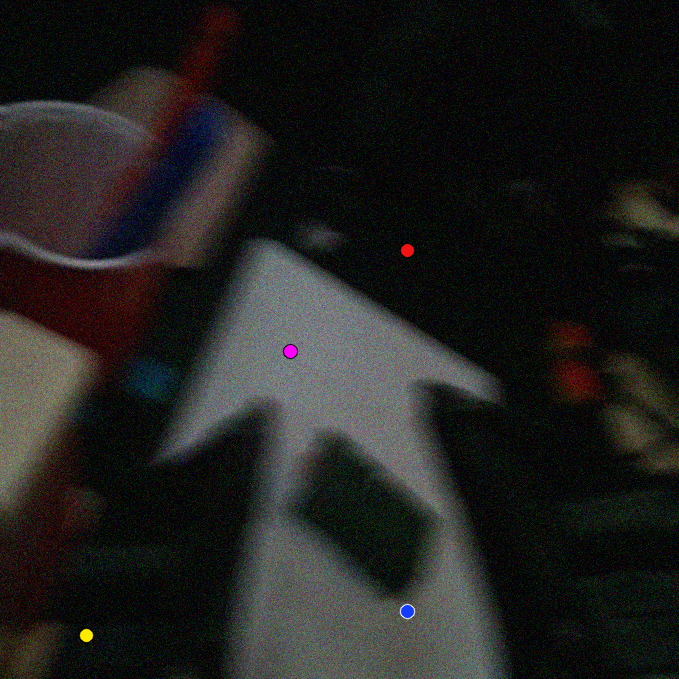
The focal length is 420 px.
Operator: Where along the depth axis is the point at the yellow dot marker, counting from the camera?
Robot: 3in
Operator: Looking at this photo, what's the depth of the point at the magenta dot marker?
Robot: 14in
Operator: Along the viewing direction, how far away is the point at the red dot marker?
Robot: 19in
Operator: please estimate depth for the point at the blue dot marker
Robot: 11in
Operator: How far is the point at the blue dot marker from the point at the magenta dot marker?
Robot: 7in
